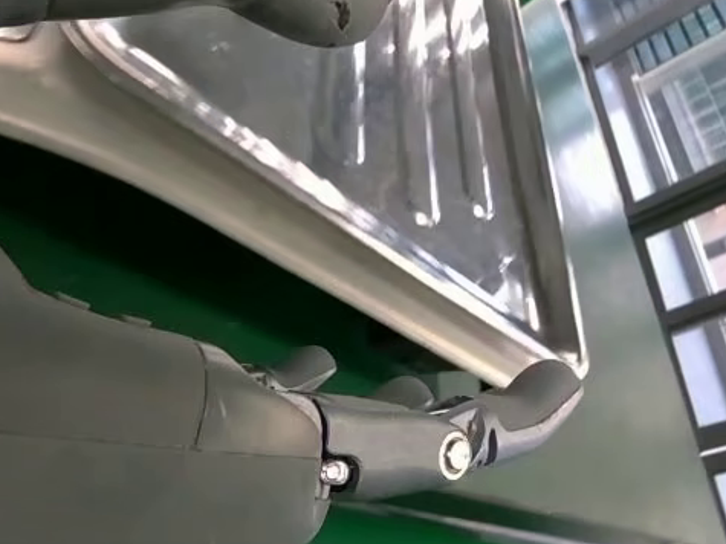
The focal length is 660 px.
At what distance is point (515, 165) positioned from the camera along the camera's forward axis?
33.8cm

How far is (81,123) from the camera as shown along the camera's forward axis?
0.519 ft

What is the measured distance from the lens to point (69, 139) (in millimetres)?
158

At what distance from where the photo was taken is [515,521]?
395 mm

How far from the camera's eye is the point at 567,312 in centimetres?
28.6
